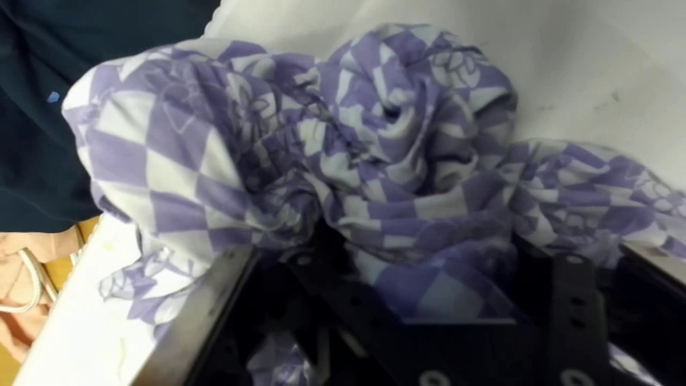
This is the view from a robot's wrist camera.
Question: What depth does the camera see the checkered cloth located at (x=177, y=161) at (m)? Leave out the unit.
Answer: 0.117

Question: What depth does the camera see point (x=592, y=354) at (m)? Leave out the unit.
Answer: 0.073

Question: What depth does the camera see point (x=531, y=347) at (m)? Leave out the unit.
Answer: 0.083

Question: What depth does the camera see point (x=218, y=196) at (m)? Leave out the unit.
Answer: 0.118

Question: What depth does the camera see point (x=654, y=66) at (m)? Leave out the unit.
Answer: 0.143

